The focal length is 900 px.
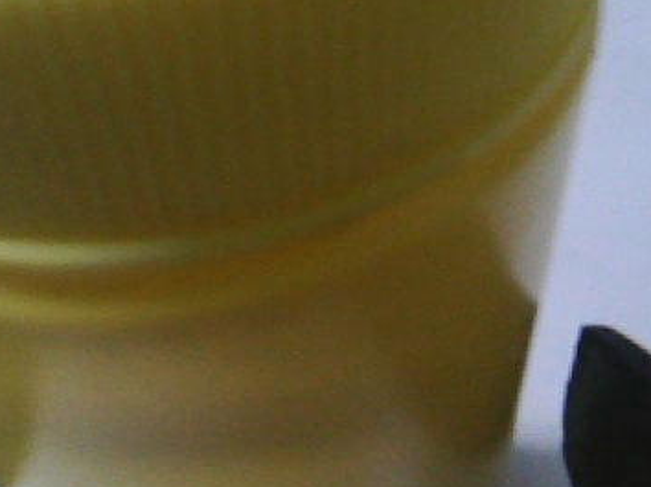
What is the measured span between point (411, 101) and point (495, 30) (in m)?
0.054

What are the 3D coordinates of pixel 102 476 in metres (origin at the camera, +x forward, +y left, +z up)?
(0.095, 0.023, -0.024)

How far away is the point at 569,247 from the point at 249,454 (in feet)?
0.504

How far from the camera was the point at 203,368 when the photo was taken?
9.5 cm

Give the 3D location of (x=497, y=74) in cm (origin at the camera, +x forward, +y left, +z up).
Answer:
(21.6, -4.1, 4.0)

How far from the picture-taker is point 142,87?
11.6 centimetres

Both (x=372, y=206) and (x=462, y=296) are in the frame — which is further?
(x=462, y=296)

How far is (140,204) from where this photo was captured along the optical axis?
12.4 centimetres

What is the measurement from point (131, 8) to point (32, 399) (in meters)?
0.050

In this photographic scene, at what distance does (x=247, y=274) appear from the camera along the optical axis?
0.128m

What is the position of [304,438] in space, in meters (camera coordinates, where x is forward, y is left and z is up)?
(0.099, 0.002, -0.021)

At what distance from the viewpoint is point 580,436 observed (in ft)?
0.383

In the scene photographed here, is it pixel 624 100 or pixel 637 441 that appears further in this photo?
pixel 624 100

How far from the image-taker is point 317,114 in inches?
5.37

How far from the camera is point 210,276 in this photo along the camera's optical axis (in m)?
0.127

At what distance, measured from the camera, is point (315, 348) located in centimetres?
11.0

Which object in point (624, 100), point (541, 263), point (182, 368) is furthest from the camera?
point (624, 100)

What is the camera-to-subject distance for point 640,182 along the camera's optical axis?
0.243 metres

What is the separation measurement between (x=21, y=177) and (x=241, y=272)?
33mm

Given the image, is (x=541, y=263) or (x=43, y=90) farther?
(x=541, y=263)

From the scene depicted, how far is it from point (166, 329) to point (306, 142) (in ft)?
0.153

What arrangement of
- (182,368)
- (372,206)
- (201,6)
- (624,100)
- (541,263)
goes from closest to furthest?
(182,368), (201,6), (372,206), (541,263), (624,100)

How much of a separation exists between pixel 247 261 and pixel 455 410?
0.046 m
